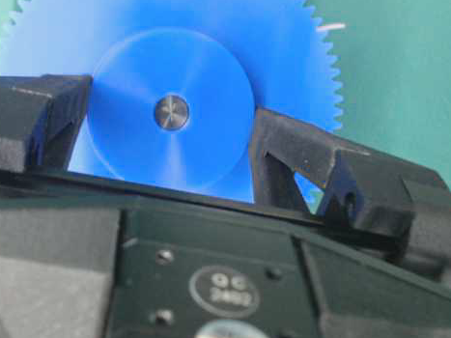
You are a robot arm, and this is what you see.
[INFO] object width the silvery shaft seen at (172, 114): 1cm
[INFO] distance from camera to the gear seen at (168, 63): 19cm
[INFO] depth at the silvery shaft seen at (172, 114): 20cm
